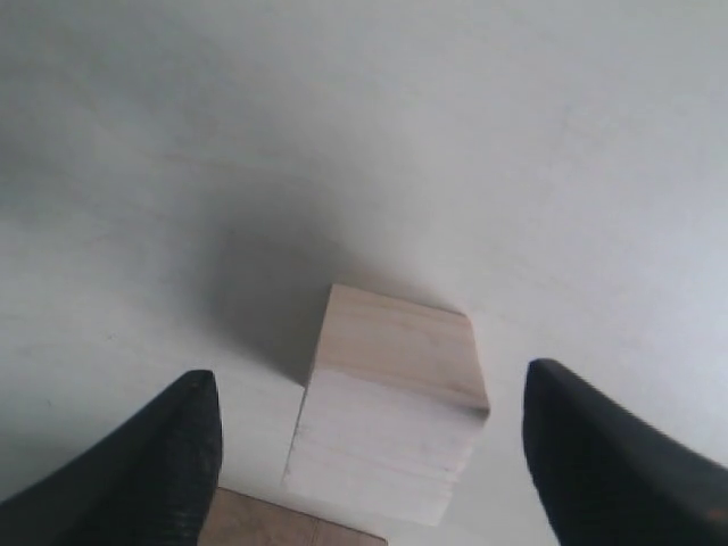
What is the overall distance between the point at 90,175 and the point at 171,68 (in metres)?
0.037

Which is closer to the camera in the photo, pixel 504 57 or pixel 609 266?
pixel 504 57

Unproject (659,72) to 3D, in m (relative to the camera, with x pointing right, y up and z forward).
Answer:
(0.067, 0.041, 0.128)

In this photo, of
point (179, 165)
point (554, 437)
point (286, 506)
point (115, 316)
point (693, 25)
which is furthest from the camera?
point (286, 506)

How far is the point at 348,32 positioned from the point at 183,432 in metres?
0.092

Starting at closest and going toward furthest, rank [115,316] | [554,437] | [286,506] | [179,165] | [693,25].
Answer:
1. [554,437]
2. [693,25]
3. [179,165]
4. [115,316]
5. [286,506]

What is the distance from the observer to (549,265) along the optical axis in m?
0.151

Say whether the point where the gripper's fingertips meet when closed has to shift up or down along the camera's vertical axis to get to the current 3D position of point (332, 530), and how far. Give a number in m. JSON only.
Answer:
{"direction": "down", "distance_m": 0.062}

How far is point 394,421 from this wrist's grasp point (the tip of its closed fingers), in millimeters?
9

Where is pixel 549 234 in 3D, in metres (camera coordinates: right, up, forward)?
(0.049, 0.004, 0.147)

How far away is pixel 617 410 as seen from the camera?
9.4 centimetres

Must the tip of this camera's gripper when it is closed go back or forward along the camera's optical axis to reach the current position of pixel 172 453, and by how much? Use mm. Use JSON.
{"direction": "back", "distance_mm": 26}

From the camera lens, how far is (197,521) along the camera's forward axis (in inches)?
4.15

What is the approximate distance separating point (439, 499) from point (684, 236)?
0.297 feet

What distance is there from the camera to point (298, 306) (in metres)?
0.161

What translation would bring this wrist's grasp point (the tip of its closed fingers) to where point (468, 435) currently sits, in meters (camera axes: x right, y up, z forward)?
(0.022, -0.007, 0.005)

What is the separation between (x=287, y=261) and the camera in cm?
15.5

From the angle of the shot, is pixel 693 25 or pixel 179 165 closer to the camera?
pixel 693 25

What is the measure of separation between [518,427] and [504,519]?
0.132 feet

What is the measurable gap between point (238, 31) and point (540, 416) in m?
0.106

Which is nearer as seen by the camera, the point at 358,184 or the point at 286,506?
the point at 358,184

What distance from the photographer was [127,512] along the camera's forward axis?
78mm

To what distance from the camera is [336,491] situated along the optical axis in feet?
0.445

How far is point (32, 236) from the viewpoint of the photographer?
0.156 meters

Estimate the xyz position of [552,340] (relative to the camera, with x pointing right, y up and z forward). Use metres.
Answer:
(0.054, -0.026, 0.161)

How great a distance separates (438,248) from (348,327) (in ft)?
0.108

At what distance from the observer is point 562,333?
0.159 m
